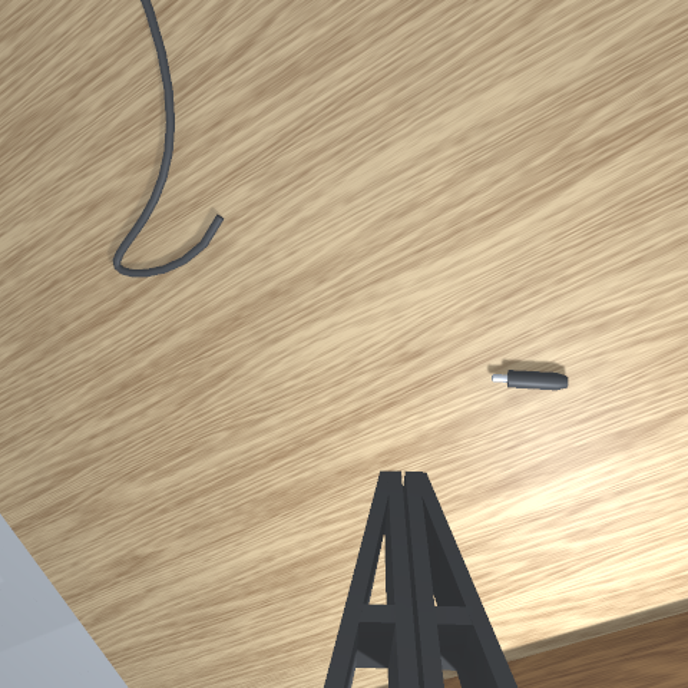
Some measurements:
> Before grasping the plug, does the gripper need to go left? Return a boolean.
false
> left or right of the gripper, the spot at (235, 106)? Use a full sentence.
Compared with the jaws, the spot at (235, 106) is off to the left.
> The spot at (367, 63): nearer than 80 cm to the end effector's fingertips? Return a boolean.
true
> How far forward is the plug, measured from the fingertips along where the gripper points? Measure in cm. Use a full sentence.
Moving straight along its axis, the tool tip reaches the level of the plug after 21.4 cm.
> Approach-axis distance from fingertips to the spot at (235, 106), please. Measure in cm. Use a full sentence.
The axial distance from the jaws to the spot at (235, 106) is 32.4 cm.
